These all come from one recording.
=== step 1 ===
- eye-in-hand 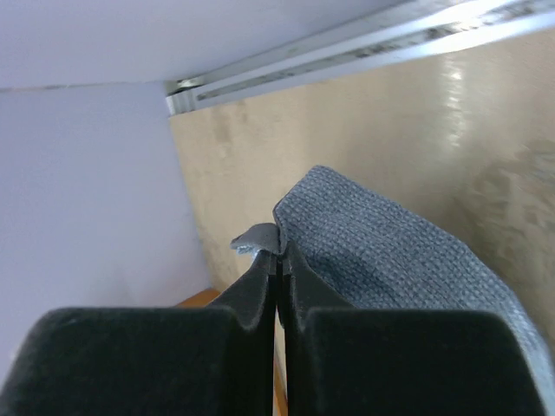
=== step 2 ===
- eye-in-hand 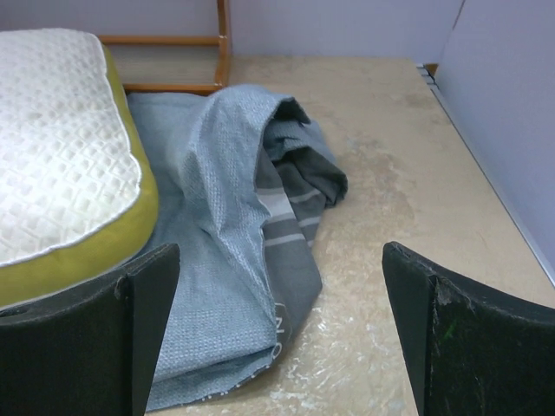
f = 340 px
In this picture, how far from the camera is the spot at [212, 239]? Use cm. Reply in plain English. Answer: The distance from the camera to the spot at [212, 239] is 31.6 cm.
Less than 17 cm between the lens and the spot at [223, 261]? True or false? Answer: false
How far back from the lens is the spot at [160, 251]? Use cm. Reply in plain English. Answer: Relative to the camera, the spot at [160, 251] sits at a depth of 12.8 cm.
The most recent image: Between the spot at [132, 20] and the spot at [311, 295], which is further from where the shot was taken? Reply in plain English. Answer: Comparing how far the spot at [311, 295] and the spot at [132, 20] are from the camera, the farther is the spot at [132, 20].
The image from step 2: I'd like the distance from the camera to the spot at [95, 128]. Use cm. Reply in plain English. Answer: From the lens, the spot at [95, 128] is about 29.5 cm away.
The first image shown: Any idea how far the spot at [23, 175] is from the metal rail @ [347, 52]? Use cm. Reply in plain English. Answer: The vector from the spot at [23, 175] to the metal rail @ [347, 52] has a length of 43.2 cm.
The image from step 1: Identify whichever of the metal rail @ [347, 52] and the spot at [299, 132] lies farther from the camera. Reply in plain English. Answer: Comparing how far the metal rail @ [347, 52] and the spot at [299, 132] are from the camera, the farther is the spot at [299, 132].
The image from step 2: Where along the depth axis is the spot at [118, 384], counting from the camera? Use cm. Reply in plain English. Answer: Looking through the camera, the spot at [118, 384] is about 9.4 cm away.
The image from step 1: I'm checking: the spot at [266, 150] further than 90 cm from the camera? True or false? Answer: false
